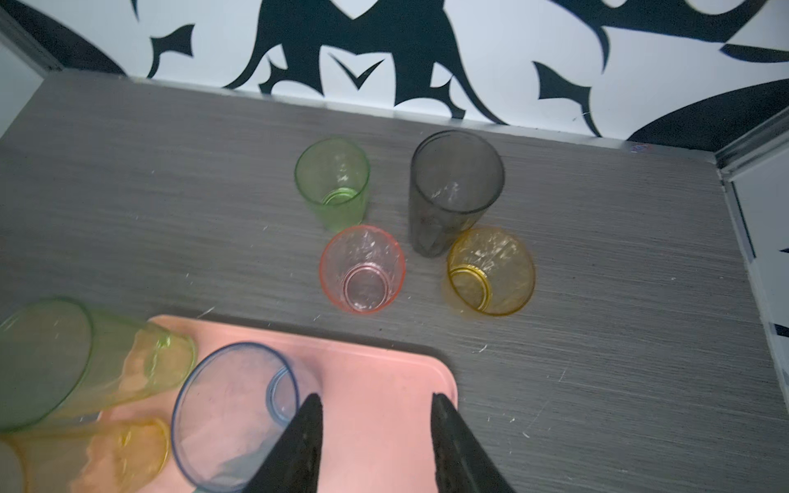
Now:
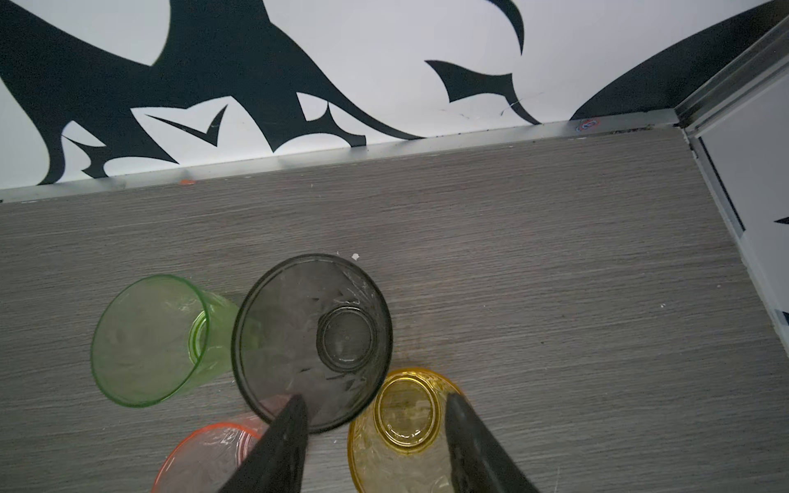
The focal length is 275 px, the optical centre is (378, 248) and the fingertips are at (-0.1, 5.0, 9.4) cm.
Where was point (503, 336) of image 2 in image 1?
[544, 265]
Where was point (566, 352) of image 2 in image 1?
[591, 288]
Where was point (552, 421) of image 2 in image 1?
[570, 329]
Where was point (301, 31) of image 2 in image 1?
[463, 18]
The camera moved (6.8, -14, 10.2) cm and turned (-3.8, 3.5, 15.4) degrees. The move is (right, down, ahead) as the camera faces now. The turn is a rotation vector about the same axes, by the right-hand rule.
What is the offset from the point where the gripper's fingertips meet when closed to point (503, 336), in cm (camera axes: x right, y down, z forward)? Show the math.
Same point in image 1: (544, 265)
Lens distortion: small
With the camera's turn undone = (544, 265) rotated by (3.8, -3.5, -15.4) degrees = (519, 206)
Disparity in y = 206 − 336 = -130 px
Pixels from centre = 206 − 248 = -42 px
Depth = (focal length × move down − pixels from centre × move ahead) ÷ disparity = (275 × (-14) − (-42) × 10.2) ÷ (-130) = (-3850 − (-428.4)) ÷ (-130) = -3421.6 ÷ (-130) = 26.3 cm
Right of the camera ≈ 12.0 cm
Down from the camera ≈ 7.9 cm
From the fingertips = (right, down, depth) − fingertips = (12.0, 7.9, 26.3) − (-0.1, 5.0, 9.4) = (12.1, 2.9, 16.9) cm
Is that point where the fingertips would close? no
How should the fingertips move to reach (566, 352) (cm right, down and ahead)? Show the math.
Same point in image 1: (591, 288)
Lens distortion: small
With the camera's turn undone = (591, 288) rotated by (3.8, -3.5, -15.4) degrees = (566, 215)
Disparity in y = 215 − 352 = -137 px
Pixels from centre = 215 − 248 = -33 px
Depth = (focal length × move down − pixels from centre × move ahead) ÷ disparity = (275 × (-14) − (-33) × 10.2) ÷ (-137) = (-3850 − (-336.6)) ÷ (-137) = -3513.4 ÷ (-137) = 25.6 cm
Right of the camera ≈ 17.6 cm
Down from the camera ≈ 9.1 cm
From the fingertips = (right, down, depth) − fingertips = (17.6, 9.1, 25.6) − (-0.1, 5.0, 9.4) = (17.7, 4.1, 16.2) cm
Is that point where the fingertips would close? no
